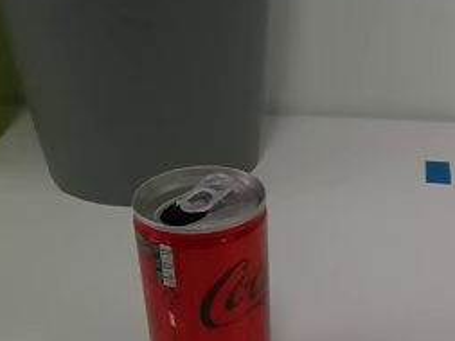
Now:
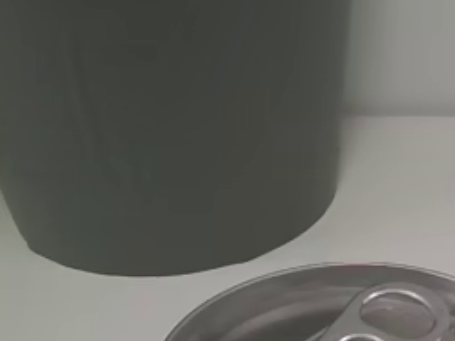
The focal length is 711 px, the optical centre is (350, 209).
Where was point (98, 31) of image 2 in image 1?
[112, 59]
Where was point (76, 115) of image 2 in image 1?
[96, 106]
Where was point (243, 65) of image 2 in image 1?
[194, 80]
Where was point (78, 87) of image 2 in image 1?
[98, 89]
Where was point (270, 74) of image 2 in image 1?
[210, 85]
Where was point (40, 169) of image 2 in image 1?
[72, 137]
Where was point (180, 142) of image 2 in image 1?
[156, 123]
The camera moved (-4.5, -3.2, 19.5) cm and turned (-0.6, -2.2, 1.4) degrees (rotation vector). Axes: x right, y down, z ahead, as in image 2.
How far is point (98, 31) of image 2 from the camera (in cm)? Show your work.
Same point in image 1: (112, 59)
Lens distortion: small
Corrected for the turn = (112, 59) rotated by (0.6, 2.2, -1.4) degrees = (138, 59)
Shift in x = 138 − 98 = 40 px
Pixels from centre = 138 − 350 = -212 px
Depth = (focal length × move right − pixels from centre × move ahead) ÷ shift = (711 × (-4.5) − (-212) × 19.5) ÷ 40 = (-3199.5 − (-4134)) ÷ 40 = 934.5 ÷ 40 = 23.4 cm
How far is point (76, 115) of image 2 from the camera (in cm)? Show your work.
Same point in image 1: (96, 106)
Lens distortion: small
Corrected for the turn = (96, 106) rotated by (0.6, 2.2, -1.4) degrees = (124, 106)
Shift in x = 124 − 76 = 48 px
Pixels from centre = 124 − 350 = -226 px
Depth = (focal length × move right − pixels from centre × move ahead) ÷ shift = (711 × (-4.5) − (-226) × 19.5) ÷ 48 = (-3199.5 − (-4407)) ÷ 48 = 1207.5 ÷ 48 = 25.2 cm
